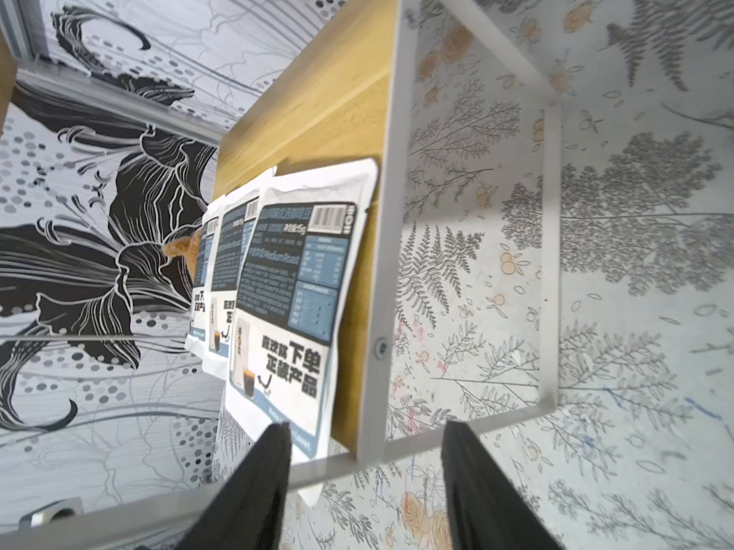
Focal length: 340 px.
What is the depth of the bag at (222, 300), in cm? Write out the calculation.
True span ≈ 13.6 cm
Edges: (205, 372), (251, 180)
Span in the image = √((251 − 205)² + (372 − 180)²) = 197 px
Distance = focal length × true span ÷ span in the image = 340 × 13.6 ÷ 197 = 23.5 cm
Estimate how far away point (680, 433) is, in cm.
17.3
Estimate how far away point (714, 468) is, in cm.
16.3
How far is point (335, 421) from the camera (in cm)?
13.0
